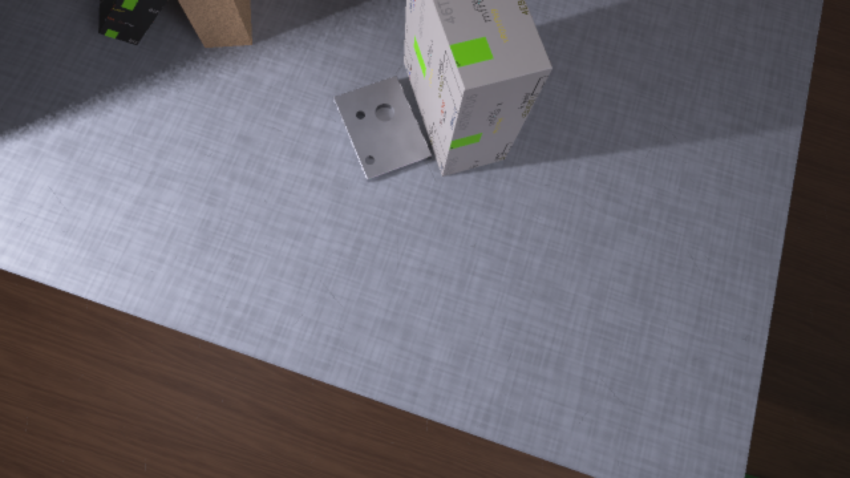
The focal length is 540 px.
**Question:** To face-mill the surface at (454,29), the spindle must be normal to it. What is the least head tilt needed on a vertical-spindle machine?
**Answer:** 0 degrees

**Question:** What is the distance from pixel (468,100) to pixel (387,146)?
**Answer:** 6.8 inches

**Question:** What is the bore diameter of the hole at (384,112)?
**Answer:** 0.9 inches

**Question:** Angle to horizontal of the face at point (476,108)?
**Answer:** 90 degrees

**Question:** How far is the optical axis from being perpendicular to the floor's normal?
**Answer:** 75 degrees

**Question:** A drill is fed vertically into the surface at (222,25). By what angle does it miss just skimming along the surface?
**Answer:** 0 degrees

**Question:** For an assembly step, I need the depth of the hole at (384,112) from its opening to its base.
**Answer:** 0.3 inches

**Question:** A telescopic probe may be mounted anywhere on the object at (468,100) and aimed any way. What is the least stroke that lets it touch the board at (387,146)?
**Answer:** 0.2 inches

